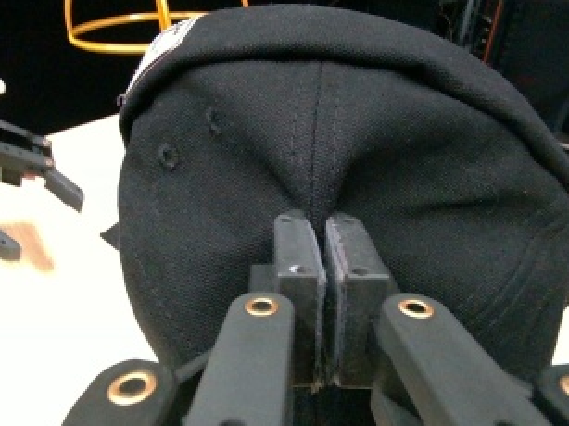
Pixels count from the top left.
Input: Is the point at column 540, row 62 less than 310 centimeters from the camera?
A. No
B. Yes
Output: B. Yes
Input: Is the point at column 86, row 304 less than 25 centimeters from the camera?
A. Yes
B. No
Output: B. No
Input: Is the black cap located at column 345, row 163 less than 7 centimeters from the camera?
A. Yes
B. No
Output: B. No
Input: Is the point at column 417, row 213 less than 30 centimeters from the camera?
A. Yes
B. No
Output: A. Yes
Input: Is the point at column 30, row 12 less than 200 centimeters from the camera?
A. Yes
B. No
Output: A. Yes
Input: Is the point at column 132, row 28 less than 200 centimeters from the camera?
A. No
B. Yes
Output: B. Yes
